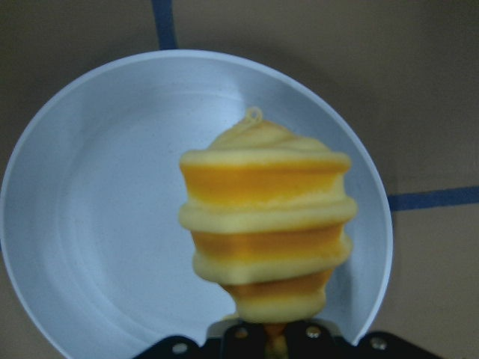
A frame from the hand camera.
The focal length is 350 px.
Input: Of the ridged yellow-orange bread loaf and the plate, which sits deeper in the scene?
Output: plate
Input: In this image, is the ridged yellow-orange bread loaf narrower than 70 millimetres? True or false?
Output: True.
